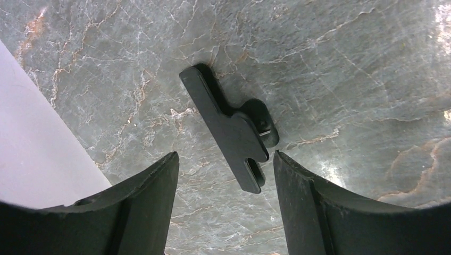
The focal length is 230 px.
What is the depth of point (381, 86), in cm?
11.8
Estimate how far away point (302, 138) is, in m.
0.148
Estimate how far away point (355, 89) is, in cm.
12.3
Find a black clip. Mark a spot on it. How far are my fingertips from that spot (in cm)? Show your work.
Where the fingertips would meet: at (226, 156), depth ≈ 14.9 cm
Black clip: at (241, 127), depth ≈ 14.3 cm
Ahead = object depth − fingertip depth = 14.3 − 14.9 = -0.6 cm
Right of the fingertips ≈ 1.0 cm
Down from the fingertips ≈ -1.9 cm
Distance = √(ahead² + right² + down²) = √((-0.6)² + 1.0² + (-1.9)²) = 2.2 cm
